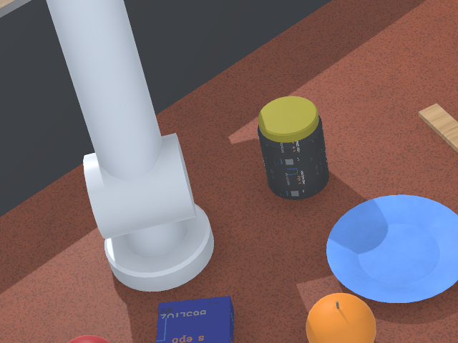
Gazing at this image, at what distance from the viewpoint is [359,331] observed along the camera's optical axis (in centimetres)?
99.8

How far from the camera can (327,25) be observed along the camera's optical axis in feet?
4.91

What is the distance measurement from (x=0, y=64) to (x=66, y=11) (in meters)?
0.31

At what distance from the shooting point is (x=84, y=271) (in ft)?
3.96

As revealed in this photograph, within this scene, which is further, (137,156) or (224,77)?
(224,77)

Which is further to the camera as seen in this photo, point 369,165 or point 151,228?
point 369,165

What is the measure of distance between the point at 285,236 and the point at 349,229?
0.269 feet

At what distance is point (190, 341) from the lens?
1.06 m

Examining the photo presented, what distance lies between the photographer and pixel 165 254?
1.15 meters

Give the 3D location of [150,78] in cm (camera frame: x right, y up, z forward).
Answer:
(-11.8, 14.0, 143.7)

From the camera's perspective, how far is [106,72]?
1006 millimetres

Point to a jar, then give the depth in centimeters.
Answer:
(293, 148), 116.2 centimeters

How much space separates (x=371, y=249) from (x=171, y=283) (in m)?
0.24

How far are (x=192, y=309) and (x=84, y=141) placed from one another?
1.354 feet

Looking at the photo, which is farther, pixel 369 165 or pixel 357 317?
pixel 369 165

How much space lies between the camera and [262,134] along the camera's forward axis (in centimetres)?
117.8

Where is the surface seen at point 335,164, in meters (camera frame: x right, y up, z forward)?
(0.141, 0.009, 1.267)

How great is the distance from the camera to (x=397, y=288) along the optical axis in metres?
1.09
